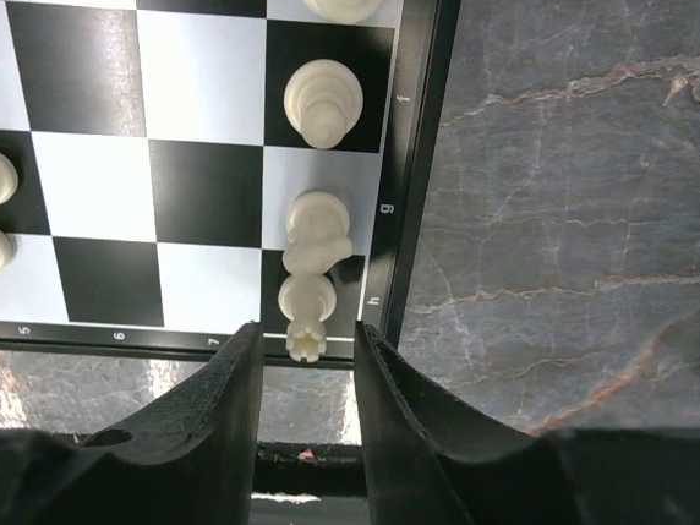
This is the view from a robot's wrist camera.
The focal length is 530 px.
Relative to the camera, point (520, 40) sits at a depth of 15.0 cm.
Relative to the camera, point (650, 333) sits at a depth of 20.2 cm.
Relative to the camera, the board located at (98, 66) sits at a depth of 13.0 cm.
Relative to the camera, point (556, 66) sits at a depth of 15.4 cm.
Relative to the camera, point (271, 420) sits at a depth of 21.3 cm.
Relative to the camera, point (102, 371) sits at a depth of 19.7 cm.
